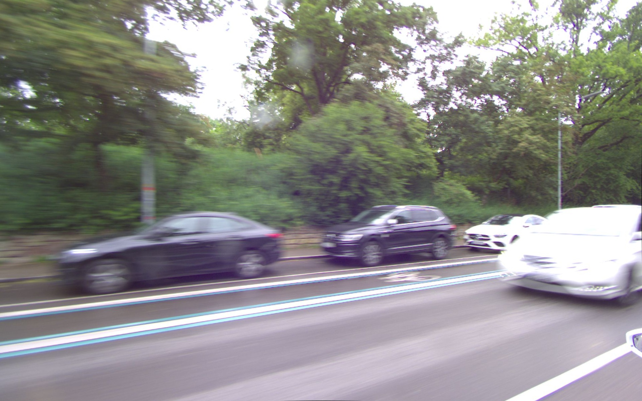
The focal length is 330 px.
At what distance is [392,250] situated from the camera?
948cm

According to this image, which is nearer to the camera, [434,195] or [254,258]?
[254,258]

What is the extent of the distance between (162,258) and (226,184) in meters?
6.92

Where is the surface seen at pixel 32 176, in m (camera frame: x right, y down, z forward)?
(-8.72, -0.76, 9.88)

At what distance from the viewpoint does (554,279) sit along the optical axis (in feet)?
19.8

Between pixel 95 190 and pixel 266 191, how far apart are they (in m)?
5.91

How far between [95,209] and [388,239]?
27.5ft

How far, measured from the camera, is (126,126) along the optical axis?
320 inches

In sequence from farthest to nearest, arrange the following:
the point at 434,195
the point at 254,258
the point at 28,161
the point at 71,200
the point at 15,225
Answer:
the point at 434,195 → the point at 28,161 → the point at 71,200 → the point at 15,225 → the point at 254,258

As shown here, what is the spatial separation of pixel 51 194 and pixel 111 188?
202cm

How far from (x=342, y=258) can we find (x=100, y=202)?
23.1 feet

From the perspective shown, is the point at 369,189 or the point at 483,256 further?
the point at 369,189

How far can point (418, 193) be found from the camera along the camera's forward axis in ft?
60.9

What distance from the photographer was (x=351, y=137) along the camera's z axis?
12284 millimetres

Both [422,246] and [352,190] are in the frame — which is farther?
[352,190]

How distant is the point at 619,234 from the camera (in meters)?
5.92

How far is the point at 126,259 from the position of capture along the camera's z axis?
6.21 m

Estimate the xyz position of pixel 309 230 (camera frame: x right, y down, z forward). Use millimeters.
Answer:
(-546, 988, 12530)

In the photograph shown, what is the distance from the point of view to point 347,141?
12274 mm

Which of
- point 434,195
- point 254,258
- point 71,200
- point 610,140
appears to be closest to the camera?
point 254,258

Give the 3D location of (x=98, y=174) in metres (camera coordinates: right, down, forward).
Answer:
(-7.09, -0.85, 10.40)

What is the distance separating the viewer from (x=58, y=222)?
28.2 feet

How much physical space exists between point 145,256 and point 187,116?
5.22m
